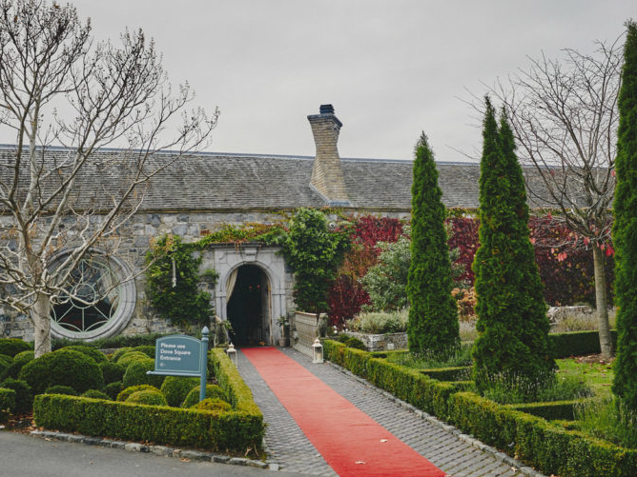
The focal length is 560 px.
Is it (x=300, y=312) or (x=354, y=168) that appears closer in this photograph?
(x=300, y=312)

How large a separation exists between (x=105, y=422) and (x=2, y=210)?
9.57 m

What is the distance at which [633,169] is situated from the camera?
6.65m

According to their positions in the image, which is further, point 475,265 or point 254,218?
point 254,218

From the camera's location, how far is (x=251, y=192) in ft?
62.2

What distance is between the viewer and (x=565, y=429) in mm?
6278

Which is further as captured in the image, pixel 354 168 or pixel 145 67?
pixel 354 168

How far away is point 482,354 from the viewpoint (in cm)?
897

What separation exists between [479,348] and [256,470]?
13.2ft

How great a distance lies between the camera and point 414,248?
40.7 ft

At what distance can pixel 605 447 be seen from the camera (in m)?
5.61

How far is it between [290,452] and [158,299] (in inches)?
406

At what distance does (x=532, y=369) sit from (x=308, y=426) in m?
3.49

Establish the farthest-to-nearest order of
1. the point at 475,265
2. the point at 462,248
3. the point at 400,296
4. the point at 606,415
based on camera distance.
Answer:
the point at 462,248 → the point at 400,296 → the point at 475,265 → the point at 606,415

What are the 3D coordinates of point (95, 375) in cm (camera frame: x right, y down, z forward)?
(-390, 239, 997)

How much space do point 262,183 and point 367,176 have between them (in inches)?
170

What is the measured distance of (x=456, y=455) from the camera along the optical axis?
24.0ft

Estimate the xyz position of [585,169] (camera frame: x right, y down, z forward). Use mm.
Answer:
(5916, -1535, 12519)

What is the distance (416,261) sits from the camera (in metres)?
12.3

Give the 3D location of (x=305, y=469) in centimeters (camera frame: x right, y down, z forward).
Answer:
(-15, 272, 682)

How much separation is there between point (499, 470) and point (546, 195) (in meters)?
16.7

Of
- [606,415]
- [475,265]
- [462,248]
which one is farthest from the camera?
[462,248]

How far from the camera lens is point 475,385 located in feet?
29.4
